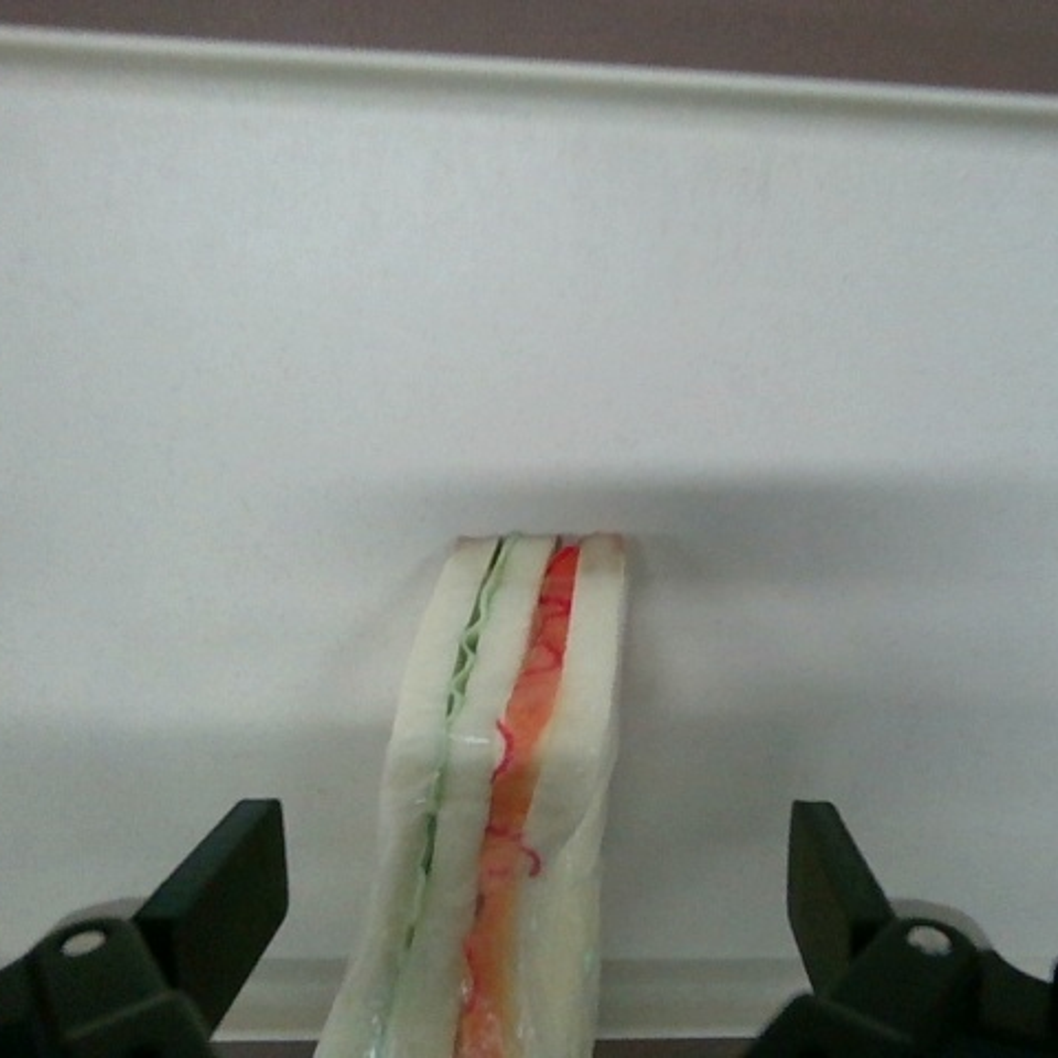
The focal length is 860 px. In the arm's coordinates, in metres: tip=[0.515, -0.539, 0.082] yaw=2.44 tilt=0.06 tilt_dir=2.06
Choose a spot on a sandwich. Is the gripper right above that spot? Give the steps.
Sandwich: at (499, 805)
Where the gripper would land: (544, 791)
Offset right in the picture ~ -0.009 m
Offset up in the picture ~ -0.003 m
Picture right, in the arm's axes = (cos(yaw), sin(yaw)) = (cos(2.44), sin(2.44)) = (-0.764, 0.645)
Picture up, in the arm's axes = (-sin(yaw), cos(yaw)) = (-0.645, -0.764)
Move = offset right * picture right + offset up * picture up = -0.009 * (-0.764, 0.645) + (-0.003) * (-0.645, -0.764) = (0.009, -0.004) m
Goal = tip + move = (0.515, -0.539) + (0.009, -0.004) = (0.524, -0.543) m
Length of the move = sqrt(0.009**2 + (-0.004)**2) = 0.010 m
Lined up (within 0.02 m)? 0.010 < 0.02, so yes
